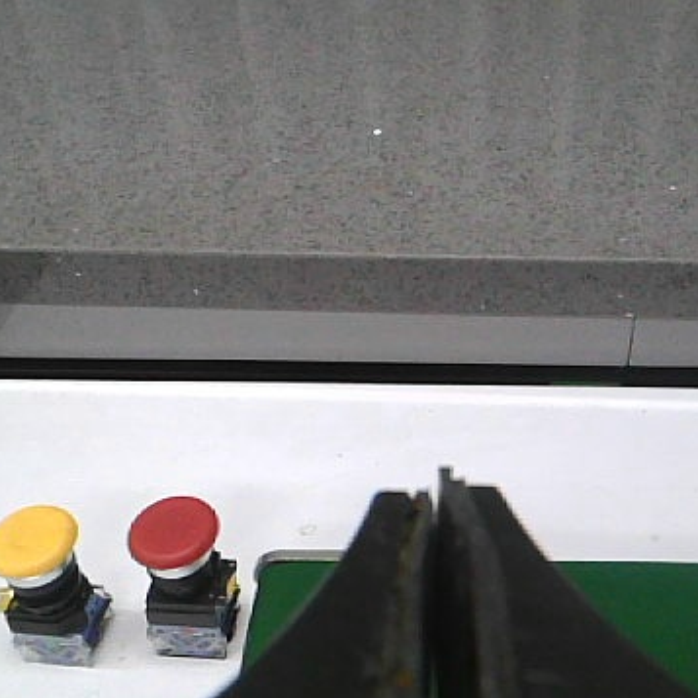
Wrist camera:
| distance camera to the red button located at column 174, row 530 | 16.4 inches |
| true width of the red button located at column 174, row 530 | 1.5 inches |
